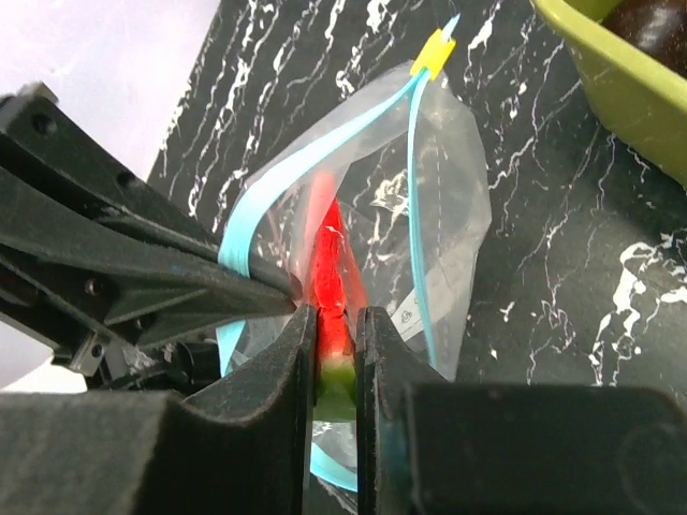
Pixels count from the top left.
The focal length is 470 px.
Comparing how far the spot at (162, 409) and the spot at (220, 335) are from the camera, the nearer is the spot at (162, 409).
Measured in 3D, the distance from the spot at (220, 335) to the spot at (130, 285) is 5 cm.
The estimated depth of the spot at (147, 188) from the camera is 19 cm.
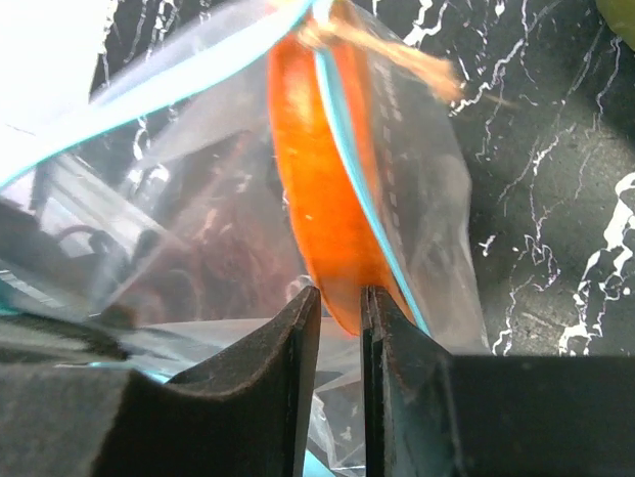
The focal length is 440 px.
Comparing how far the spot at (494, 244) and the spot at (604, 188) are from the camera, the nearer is the spot at (604, 188).
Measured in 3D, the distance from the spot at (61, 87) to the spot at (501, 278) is 58 cm.
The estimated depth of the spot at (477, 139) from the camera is 31 cm.
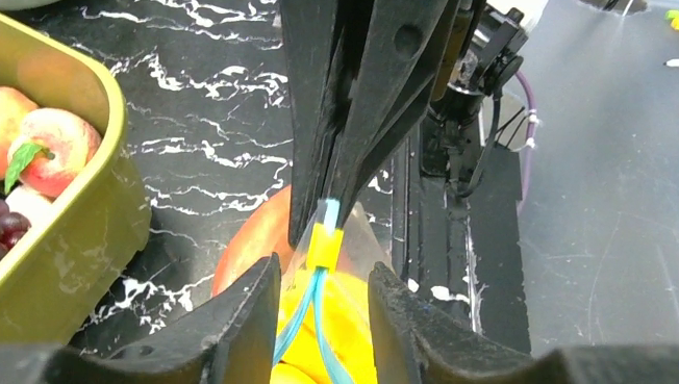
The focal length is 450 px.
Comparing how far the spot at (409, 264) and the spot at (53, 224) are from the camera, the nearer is the spot at (53, 224).
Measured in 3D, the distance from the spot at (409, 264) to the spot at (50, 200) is 33 cm.
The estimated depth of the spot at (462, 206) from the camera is 48 cm.
